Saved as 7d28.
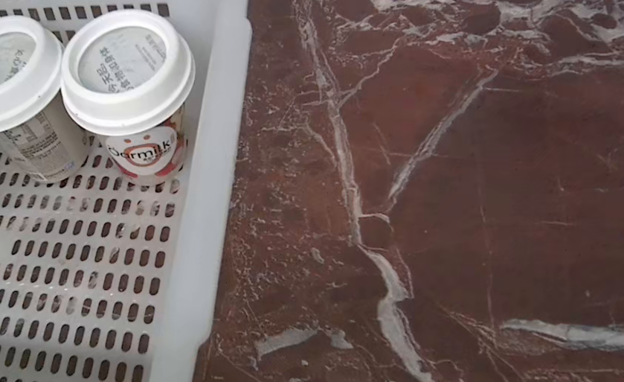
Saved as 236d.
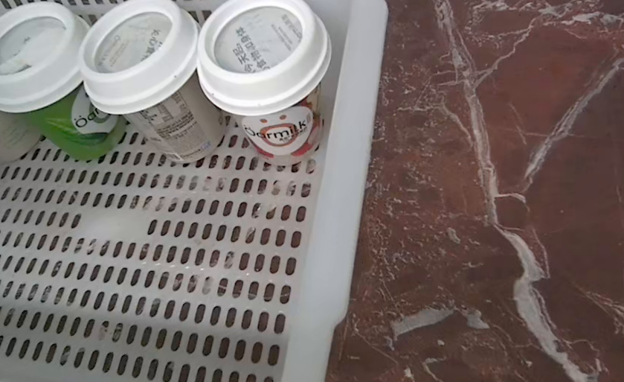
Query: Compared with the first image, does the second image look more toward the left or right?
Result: Left
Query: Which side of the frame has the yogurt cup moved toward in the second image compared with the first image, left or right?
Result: Right
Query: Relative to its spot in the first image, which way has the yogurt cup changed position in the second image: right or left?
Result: Right
